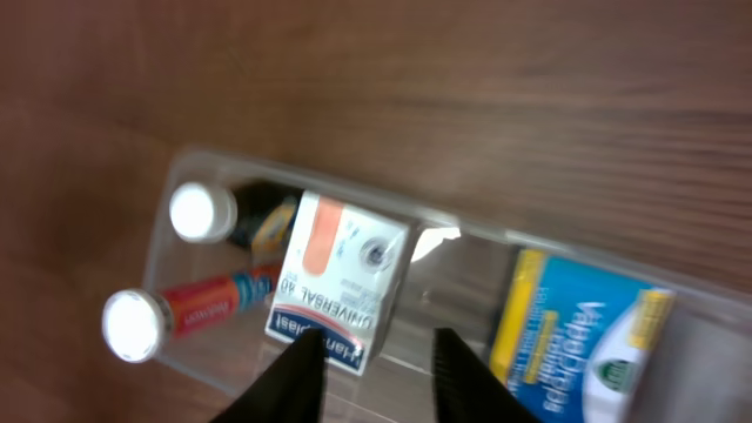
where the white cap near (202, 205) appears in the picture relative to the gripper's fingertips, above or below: above
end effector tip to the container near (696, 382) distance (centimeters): 26.4
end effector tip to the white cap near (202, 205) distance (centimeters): 14.5
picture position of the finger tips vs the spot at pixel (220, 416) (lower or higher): higher
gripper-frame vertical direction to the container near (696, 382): down
